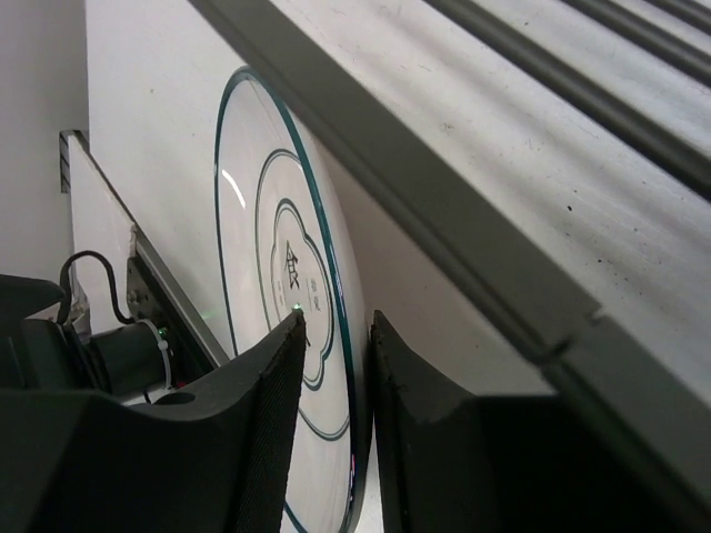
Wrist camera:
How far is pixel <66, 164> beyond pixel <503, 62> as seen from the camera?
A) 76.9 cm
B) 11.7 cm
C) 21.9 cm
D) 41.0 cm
D
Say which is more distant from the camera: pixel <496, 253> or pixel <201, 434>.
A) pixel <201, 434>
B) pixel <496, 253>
B
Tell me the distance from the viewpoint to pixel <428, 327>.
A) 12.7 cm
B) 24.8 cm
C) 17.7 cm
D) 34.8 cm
C
